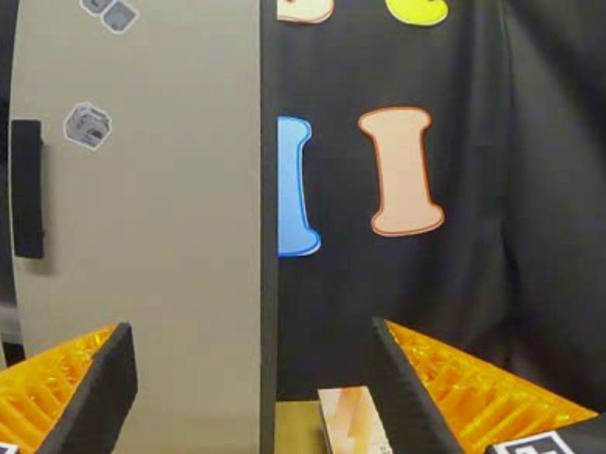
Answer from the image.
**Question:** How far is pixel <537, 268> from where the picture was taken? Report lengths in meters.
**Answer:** 1.025 m

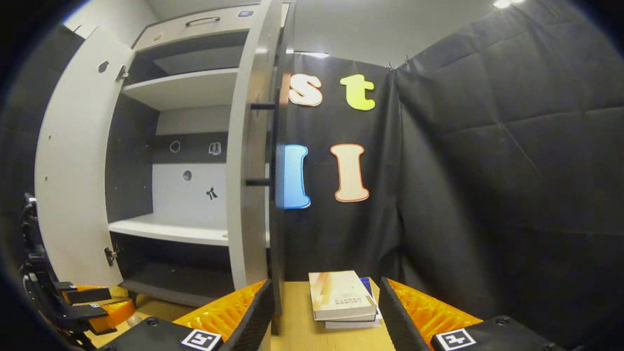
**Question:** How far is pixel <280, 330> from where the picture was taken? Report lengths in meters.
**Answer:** 0.566 m

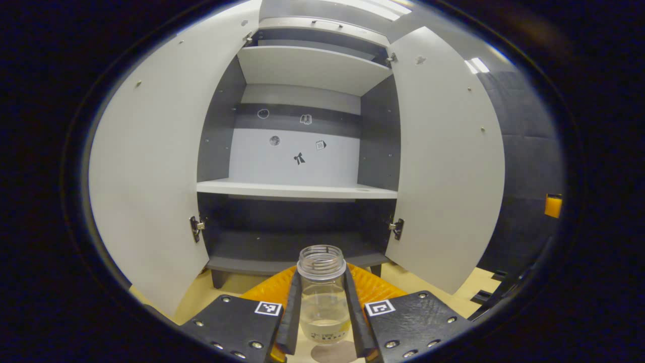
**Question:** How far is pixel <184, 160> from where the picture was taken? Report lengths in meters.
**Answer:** 0.205 m

